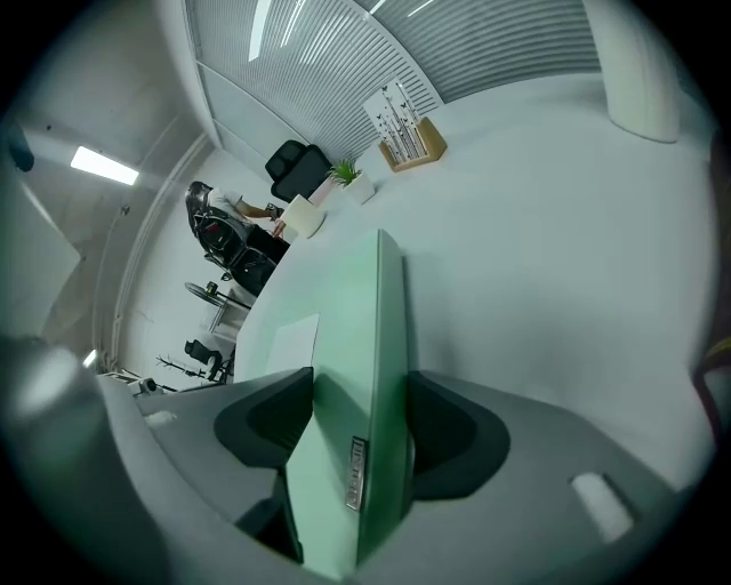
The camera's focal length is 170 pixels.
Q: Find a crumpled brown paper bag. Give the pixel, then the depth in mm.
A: No crumpled brown paper bag in view, so I can't say.
Q: How far away from the viewer does the folder sit? Roughly is fine. Answer in a sentence.
A: The folder lies at roughly 95 mm from the camera.
Q: Camera-to-spot at column 209, row 266 range? Roughly is fine. Answer in a sentence.
A: The distance between the lens and the spot at column 209, row 266 is 2652 mm.
